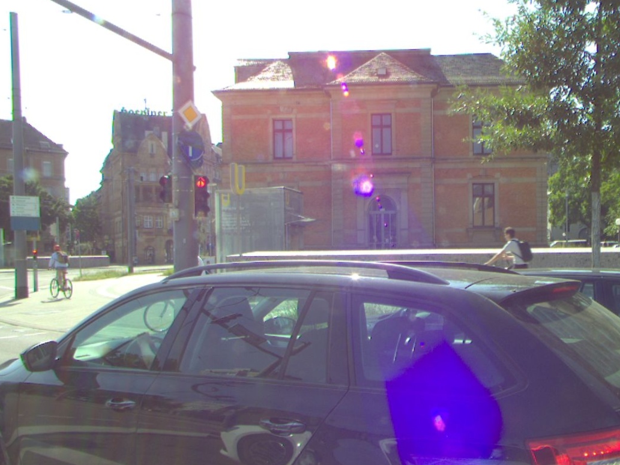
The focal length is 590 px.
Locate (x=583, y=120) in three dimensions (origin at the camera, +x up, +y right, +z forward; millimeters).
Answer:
(1384, 3494, 7213)

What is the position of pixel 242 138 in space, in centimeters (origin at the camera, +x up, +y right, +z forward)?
(557, -404, 3788)

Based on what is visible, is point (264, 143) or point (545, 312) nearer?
point (545, 312)

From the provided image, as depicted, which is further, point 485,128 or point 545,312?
point 485,128

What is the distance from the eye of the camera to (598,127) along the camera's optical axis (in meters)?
6.97

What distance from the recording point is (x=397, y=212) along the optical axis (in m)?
35.3

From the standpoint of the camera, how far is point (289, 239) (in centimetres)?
2847

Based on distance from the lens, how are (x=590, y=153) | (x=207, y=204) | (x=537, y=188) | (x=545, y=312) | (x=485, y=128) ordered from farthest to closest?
(x=537, y=188) → (x=207, y=204) → (x=485, y=128) → (x=590, y=153) → (x=545, y=312)

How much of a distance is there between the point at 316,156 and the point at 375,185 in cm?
422

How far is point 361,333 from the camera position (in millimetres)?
3912

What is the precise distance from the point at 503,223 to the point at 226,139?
1776cm

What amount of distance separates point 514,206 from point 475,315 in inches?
1366

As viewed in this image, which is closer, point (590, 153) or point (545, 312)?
point (545, 312)

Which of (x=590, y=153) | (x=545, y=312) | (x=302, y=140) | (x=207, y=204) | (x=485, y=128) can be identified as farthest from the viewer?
(x=302, y=140)

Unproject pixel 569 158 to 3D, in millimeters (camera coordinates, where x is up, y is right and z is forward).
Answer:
(885, 3184, 6921)

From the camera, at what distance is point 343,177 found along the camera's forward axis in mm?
35817

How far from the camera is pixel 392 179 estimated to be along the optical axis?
35.1 m

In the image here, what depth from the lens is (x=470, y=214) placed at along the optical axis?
35069 millimetres

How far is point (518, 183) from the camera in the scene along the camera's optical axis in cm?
3459

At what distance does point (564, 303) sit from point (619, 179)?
6.48m

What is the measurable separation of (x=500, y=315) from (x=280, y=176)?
1403 inches

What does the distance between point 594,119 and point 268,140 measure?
31380 millimetres

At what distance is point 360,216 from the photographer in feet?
116
